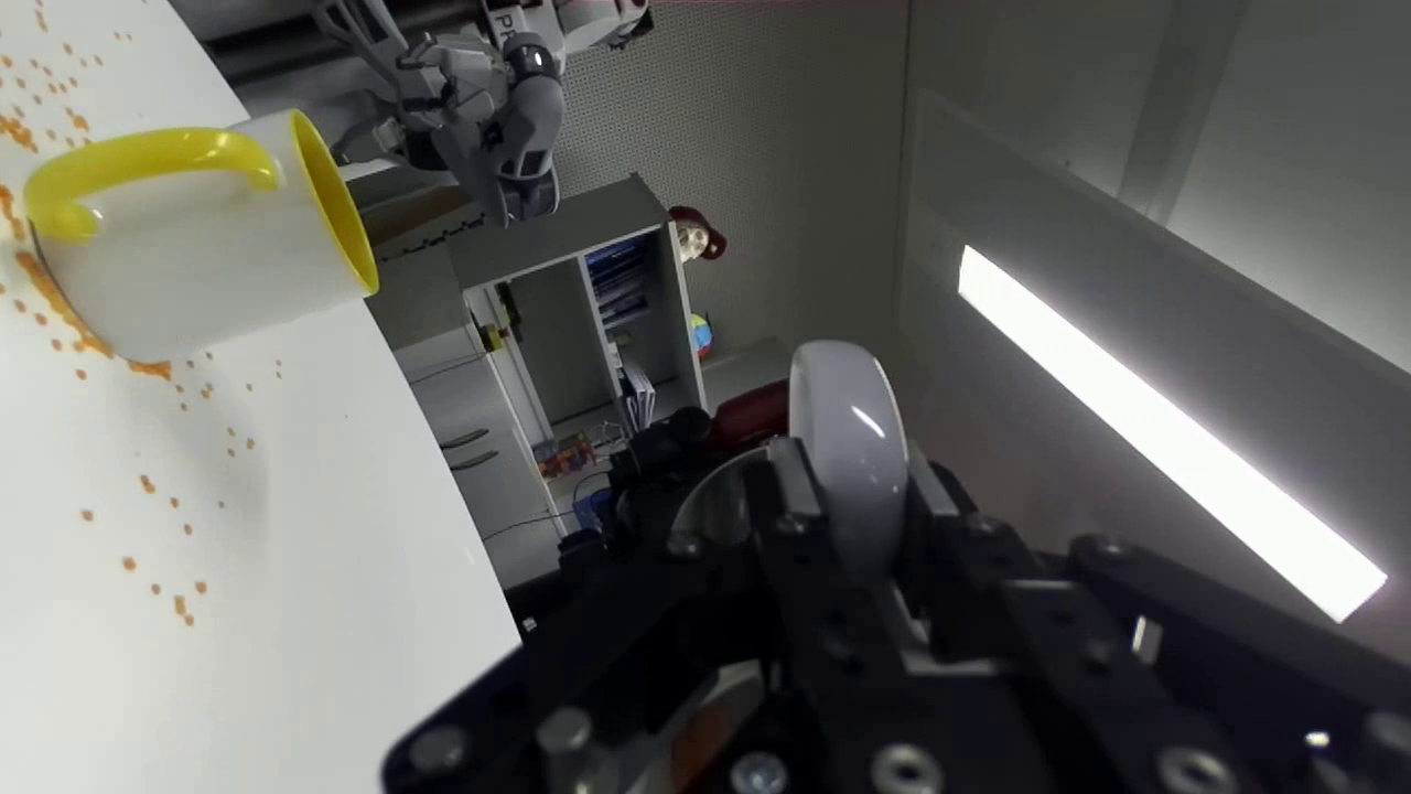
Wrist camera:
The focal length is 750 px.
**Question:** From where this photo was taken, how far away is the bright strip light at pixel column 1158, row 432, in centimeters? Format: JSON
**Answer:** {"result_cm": 190.3}

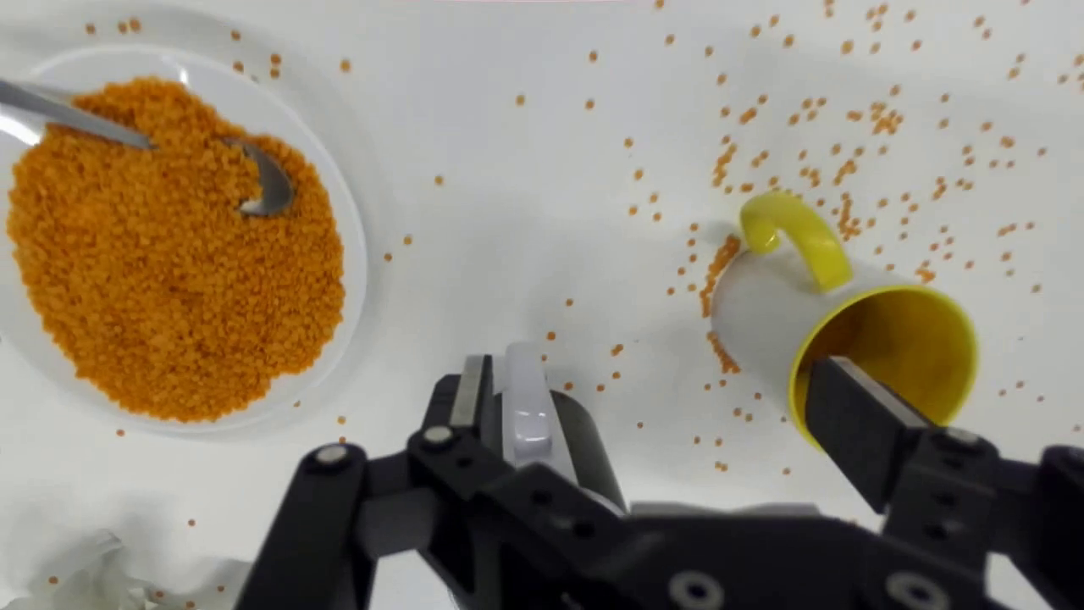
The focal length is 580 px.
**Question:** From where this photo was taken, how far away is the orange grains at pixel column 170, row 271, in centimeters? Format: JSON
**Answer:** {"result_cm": 29.0}

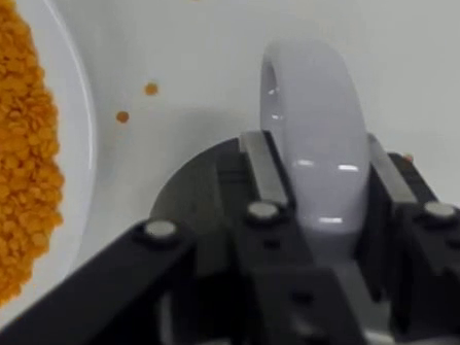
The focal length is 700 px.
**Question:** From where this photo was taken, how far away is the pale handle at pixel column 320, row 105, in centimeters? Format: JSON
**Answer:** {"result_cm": 15.4}

